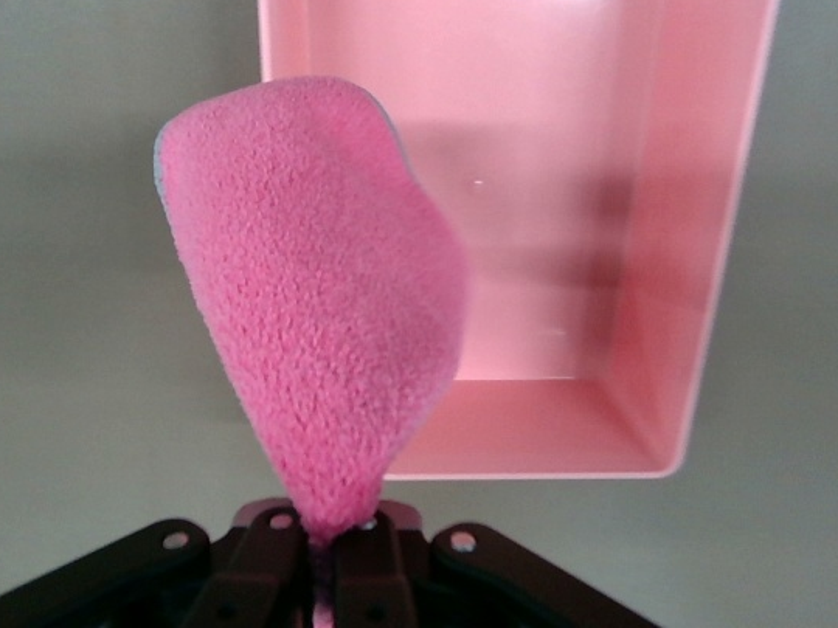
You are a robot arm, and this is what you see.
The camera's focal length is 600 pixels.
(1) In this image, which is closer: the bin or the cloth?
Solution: cloth
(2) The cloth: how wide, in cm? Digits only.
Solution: 6.3
